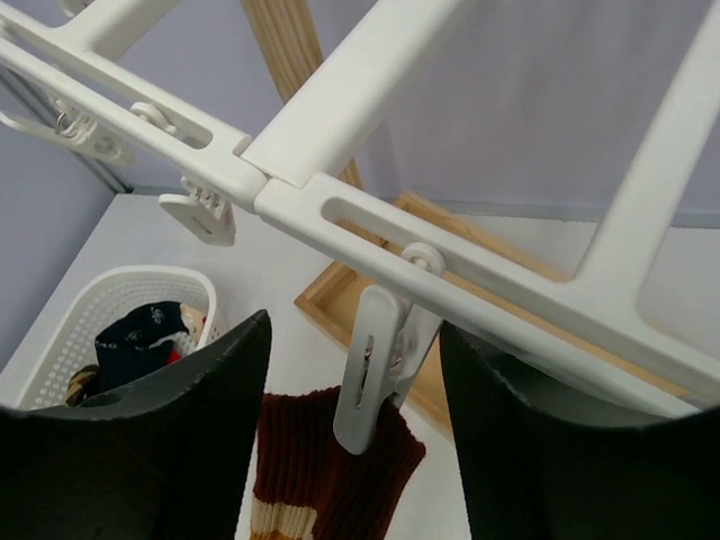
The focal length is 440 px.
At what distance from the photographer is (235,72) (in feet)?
1.907

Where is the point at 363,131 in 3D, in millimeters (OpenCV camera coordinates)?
(1, -40, 126)

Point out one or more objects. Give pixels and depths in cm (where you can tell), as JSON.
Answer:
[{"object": "hanger bar", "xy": [474, 269]}, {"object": "white clip", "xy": [371, 383], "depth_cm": 12.6}]

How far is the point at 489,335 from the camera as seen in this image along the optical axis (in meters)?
0.099

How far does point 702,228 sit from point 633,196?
605 mm

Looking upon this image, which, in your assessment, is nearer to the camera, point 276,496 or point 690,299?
point 276,496

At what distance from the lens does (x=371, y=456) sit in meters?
0.141

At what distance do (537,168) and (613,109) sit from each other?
4.67 inches

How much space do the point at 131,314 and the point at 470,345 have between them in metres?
0.597

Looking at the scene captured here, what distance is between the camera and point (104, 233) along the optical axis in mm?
815

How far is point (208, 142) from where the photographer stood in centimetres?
12.5

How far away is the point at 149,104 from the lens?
0.130 metres

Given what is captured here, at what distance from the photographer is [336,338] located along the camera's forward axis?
0.547 metres

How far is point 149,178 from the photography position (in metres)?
0.848

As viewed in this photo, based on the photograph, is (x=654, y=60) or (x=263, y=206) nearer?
(x=263, y=206)

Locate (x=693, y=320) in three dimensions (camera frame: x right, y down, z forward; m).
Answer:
(0.394, 0.060, 0.517)

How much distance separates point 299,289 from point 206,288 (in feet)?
0.443
